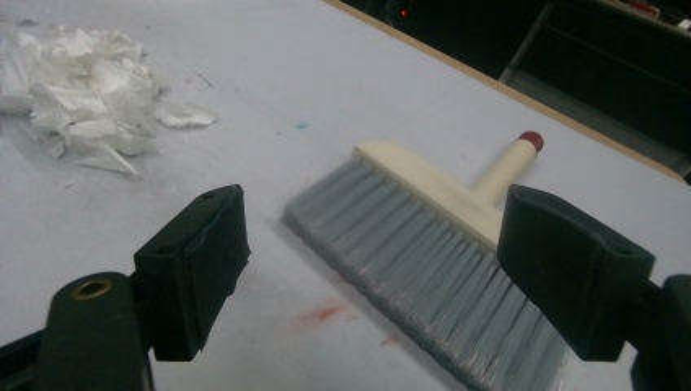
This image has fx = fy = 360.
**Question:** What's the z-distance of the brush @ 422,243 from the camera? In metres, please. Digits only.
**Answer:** 0.190

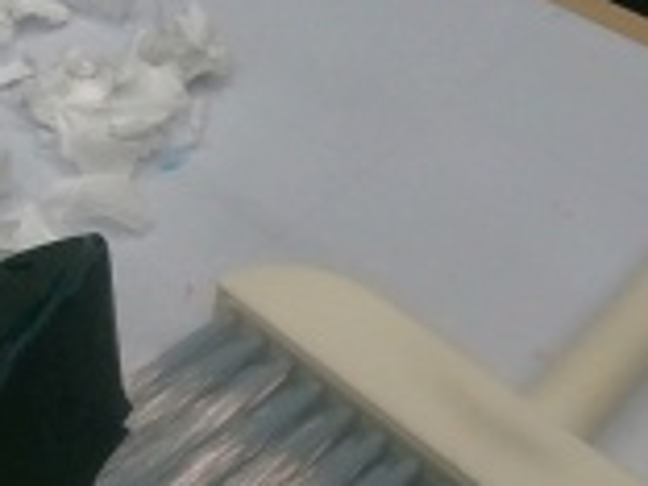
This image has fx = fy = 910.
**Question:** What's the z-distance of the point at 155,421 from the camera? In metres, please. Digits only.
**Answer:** 0.199

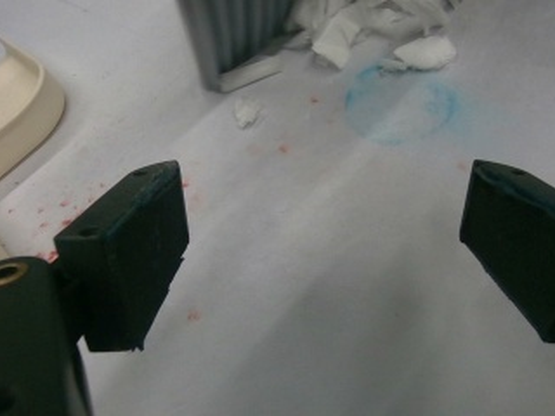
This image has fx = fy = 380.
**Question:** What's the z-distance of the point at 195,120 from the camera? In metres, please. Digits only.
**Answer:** 0.184

